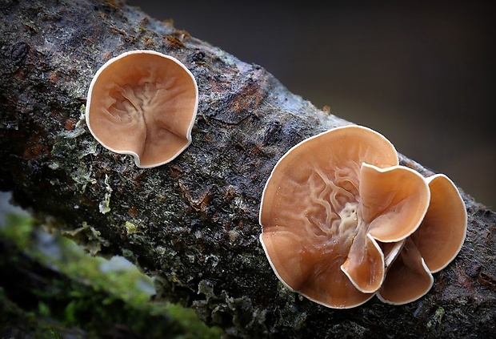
For this image, determine the depth of the mushroom at pixel (339,214). I need it in mm. Tell me briefly.
About 58 mm from the camera.
Any idea how wide the mushroom at pixel (339,214) is? I need it in mm. Tell me briefly.
14 mm or so.
